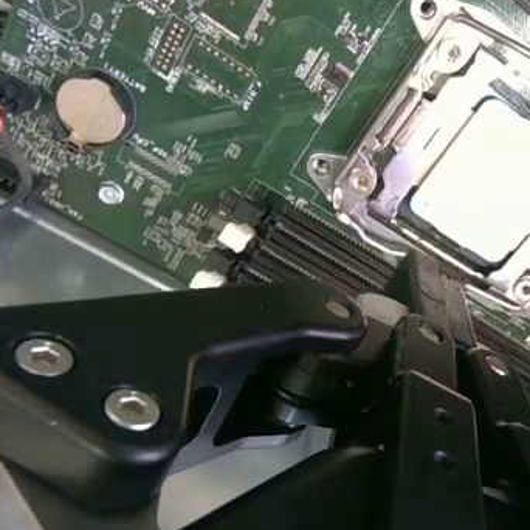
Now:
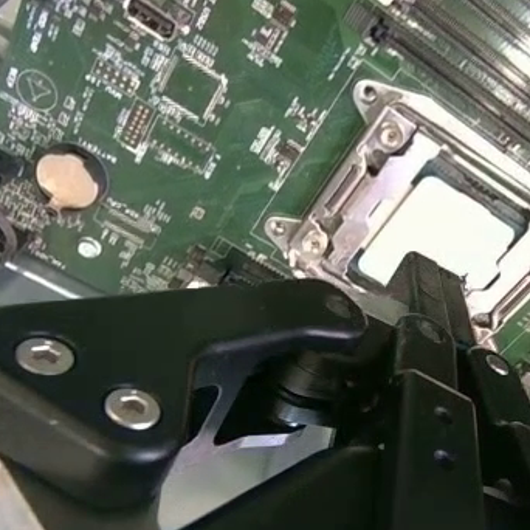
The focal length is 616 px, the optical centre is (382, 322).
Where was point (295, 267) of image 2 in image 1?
[339, 210]
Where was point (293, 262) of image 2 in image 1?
[338, 204]
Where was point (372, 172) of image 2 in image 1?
[429, 97]
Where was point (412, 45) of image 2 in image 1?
out of view
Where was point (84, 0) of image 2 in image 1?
out of view
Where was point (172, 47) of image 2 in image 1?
out of view
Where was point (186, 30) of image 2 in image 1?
out of view
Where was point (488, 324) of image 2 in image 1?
out of view
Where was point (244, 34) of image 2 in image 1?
out of view
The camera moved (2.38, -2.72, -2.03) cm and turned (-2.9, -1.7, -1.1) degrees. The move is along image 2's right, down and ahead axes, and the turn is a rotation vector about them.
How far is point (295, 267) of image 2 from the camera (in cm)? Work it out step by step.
In image 1: (339, 210)
Lens distortion: small
Corrected for the turn = (339, 210) rotated by (2.9, 1.7, 1.1) degrees = (359, 177)
Parallax in y = 177 − 267 = -90 px
Pixels from centre = 177 − 322 = -145 px
Depth = (focal length × move down − pixels from centre × move ahead) / parallax = (616 × (-2.72) − (-145) × (-2.03)) / (-90) = (-1675.52 − 294.35) / (-90) = -1969.87 / (-90) = 21.9 cm
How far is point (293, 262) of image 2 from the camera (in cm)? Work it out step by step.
In image 1: (338, 204)
Lens distortion: small
Corrected for the turn = (338, 204) rotated by (2.9, 1.7, 1.1) degrees = (359, 171)
Parallax in y = 171 − 262 = -91 px
Pixels from centre = 171 − 322 = -151 px
Depth = (focal length × move down − pixels from centre × move ahead) / parallax = (616 × (-2.72) − (-151) × (-2.03)) / (-91) = (-1675.52 − 306.53) / (-91) = -1982.05 / (-91) = 21.8 cm
